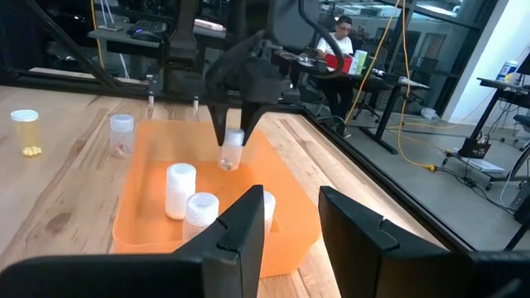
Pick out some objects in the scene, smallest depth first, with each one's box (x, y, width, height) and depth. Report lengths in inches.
1. white plastic bottle: [183, 193, 36, 48], 9.9 in
2. white plastic bottle: [165, 163, 31, 56], 11.6 in
3. orange plastic bin: [113, 120, 207, 157], 11.8 in
4. yellow jar: [11, 109, 31, 47], 13.8 in
5. black desk: [442, 78, 88, 112], 99.4 in
6. black desk: [273, 50, 157, 104], 111.6 in

